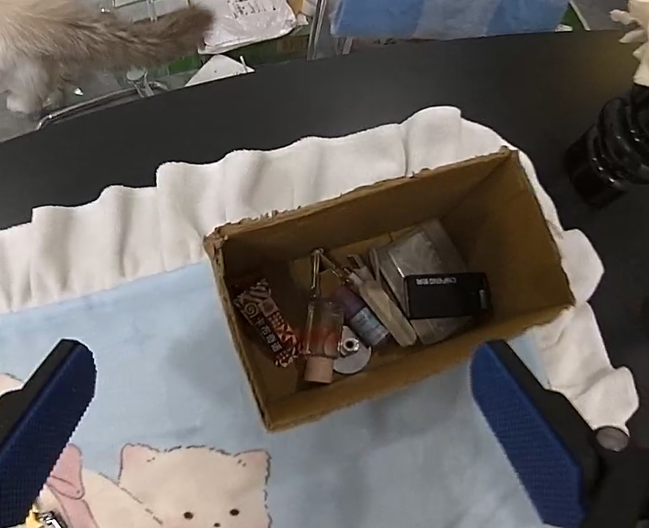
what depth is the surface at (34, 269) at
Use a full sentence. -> The surface at (34, 269) lies at roughly 29.3 centimeters from the camera.
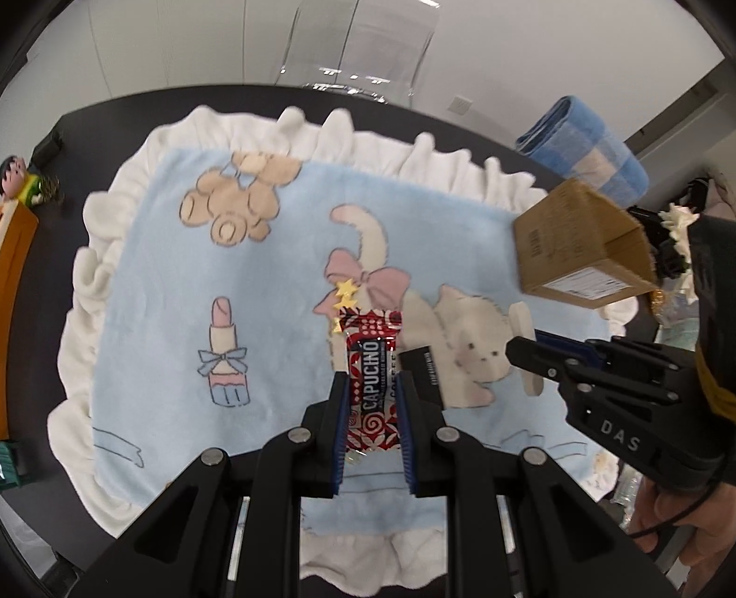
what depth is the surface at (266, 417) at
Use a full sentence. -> The surface at (266, 417) lies at roughly 20.6 centimeters from the camera.
